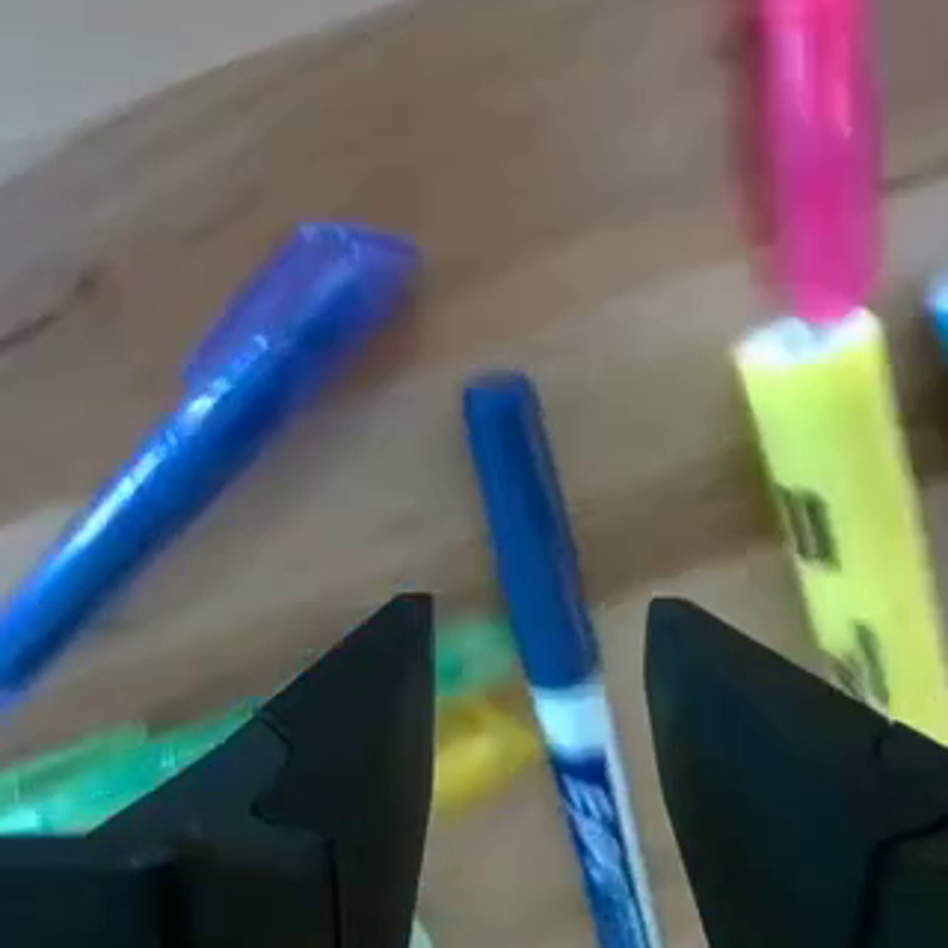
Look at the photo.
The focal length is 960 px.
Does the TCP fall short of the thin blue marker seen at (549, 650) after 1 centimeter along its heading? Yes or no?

yes

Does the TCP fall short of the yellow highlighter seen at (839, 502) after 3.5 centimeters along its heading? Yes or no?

no

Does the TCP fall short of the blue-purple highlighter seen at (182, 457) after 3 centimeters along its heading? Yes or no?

no

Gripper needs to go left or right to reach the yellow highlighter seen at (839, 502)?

right

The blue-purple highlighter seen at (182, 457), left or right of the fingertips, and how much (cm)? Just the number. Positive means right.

-4.6

